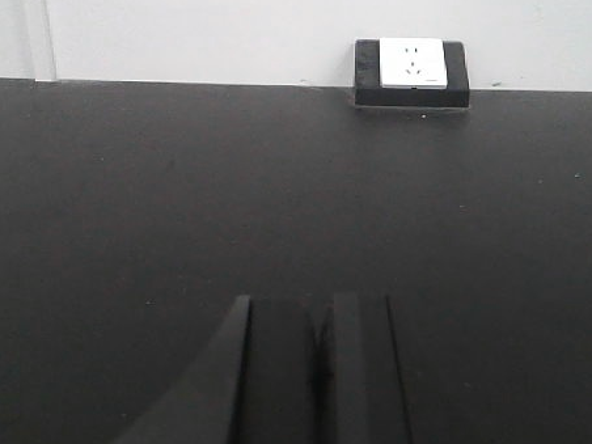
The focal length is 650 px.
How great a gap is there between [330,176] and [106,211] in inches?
8.04

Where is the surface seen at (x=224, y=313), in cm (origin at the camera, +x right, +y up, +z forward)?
(-4.5, -5.8, 42.1)

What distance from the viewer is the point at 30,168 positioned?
626mm

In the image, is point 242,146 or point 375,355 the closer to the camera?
point 375,355

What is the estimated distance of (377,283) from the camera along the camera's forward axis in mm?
453

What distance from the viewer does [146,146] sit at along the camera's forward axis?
0.68 metres

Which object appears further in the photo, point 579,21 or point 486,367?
point 579,21

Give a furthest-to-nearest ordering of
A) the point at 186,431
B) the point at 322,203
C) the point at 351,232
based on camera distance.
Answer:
the point at 322,203
the point at 351,232
the point at 186,431

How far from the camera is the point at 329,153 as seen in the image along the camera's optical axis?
66.5cm

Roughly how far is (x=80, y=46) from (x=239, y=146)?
0.34m

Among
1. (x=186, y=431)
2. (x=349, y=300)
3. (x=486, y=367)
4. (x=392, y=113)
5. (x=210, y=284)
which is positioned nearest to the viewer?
(x=186, y=431)

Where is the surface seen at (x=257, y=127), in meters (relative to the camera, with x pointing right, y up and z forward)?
(-0.044, 0.107, 0.731)

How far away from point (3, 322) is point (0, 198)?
0.19m

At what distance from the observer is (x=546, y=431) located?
334mm

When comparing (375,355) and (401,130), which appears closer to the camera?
(375,355)

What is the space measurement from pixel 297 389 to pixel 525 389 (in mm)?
304

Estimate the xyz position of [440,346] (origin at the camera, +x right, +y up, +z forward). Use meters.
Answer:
(0.087, -0.074, 0.393)

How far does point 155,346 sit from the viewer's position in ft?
1.29

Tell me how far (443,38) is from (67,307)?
616 mm

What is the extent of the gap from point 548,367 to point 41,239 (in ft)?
1.21

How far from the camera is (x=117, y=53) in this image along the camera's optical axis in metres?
0.88

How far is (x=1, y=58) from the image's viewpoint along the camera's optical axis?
0.88m

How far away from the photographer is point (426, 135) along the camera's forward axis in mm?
714
